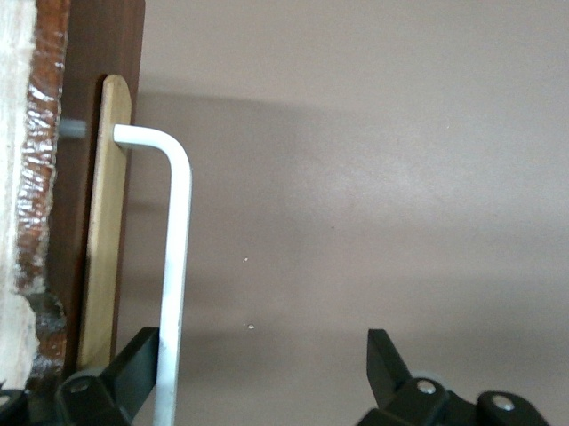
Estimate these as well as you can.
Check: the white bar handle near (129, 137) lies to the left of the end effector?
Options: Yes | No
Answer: Yes
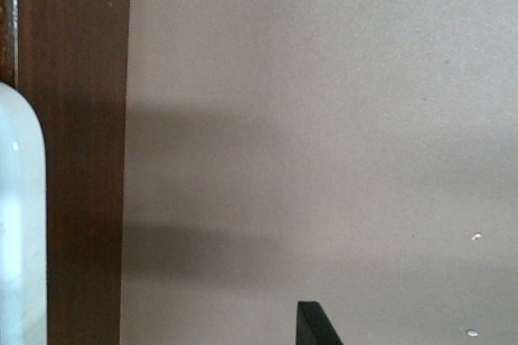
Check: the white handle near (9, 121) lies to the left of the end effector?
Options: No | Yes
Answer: Yes
